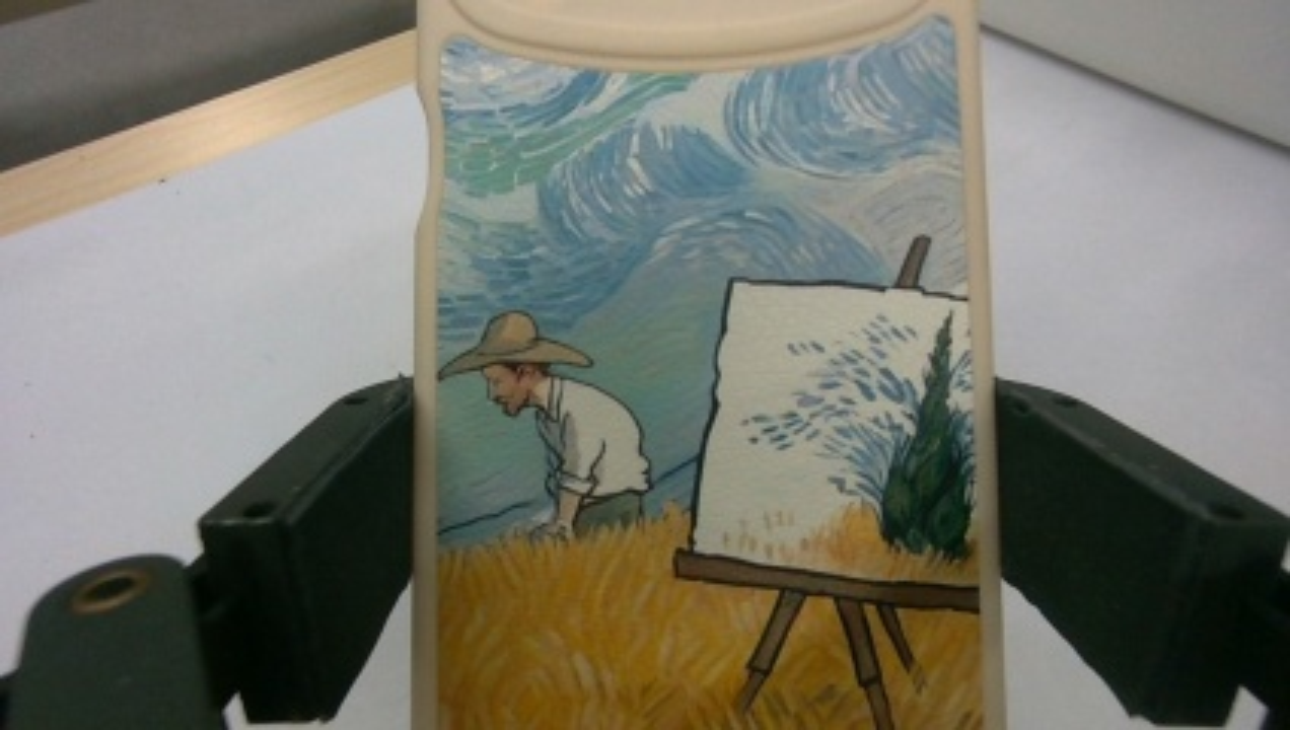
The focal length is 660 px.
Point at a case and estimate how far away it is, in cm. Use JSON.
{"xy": [701, 305], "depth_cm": 8.3}
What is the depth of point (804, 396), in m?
0.081
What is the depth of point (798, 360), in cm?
8.1
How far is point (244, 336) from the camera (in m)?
0.237
